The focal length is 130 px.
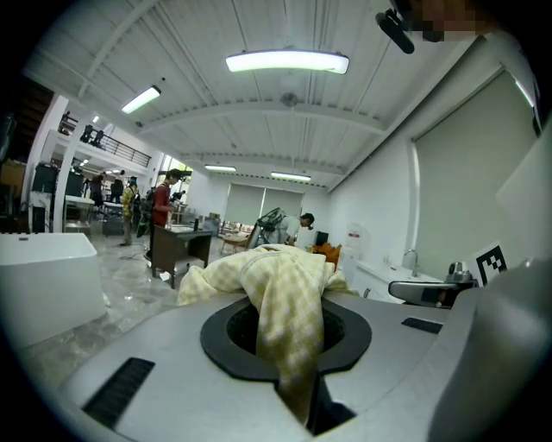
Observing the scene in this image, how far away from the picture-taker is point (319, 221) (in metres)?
4.60

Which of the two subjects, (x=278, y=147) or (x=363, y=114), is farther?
(x=278, y=147)

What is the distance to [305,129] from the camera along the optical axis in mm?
2123

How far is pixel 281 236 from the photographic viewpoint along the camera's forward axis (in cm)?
186.1

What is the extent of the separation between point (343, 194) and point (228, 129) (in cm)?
345.7

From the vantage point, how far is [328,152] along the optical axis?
2.73 meters

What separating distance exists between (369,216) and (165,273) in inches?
138.18

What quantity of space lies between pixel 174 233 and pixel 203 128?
2.50 m

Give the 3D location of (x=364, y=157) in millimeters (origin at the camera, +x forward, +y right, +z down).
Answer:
(2241, 1714, -1282)

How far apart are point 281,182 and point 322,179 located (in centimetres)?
142.6

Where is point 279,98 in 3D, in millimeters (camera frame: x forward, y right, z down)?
(1514, -4, -1795)

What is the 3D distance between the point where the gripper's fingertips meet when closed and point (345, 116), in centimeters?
223.6

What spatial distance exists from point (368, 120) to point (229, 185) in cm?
442.8

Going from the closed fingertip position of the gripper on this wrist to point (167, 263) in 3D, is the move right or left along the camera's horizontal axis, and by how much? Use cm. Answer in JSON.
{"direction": "left", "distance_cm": 139.7}

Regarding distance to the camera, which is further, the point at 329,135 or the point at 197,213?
the point at 197,213

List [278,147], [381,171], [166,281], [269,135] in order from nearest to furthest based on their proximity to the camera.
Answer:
[166,281] → [381,171] → [269,135] → [278,147]

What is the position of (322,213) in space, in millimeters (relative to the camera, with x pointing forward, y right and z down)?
(4574, 1513, -244)

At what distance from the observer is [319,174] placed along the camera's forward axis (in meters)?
3.99

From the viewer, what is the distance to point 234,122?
2140 mm

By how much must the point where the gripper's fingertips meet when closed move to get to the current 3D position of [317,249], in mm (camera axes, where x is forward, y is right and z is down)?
(3804, 1161, 863)

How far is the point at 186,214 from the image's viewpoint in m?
4.53

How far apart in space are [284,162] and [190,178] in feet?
13.05

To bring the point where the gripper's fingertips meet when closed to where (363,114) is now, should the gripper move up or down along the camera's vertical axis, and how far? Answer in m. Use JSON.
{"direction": "up", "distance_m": 1.640}

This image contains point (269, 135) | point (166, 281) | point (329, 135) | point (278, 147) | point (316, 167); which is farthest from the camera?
point (316, 167)

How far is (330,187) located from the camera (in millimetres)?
4323

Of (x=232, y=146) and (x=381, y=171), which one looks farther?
(x=232, y=146)

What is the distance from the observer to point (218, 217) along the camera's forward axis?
449.7cm
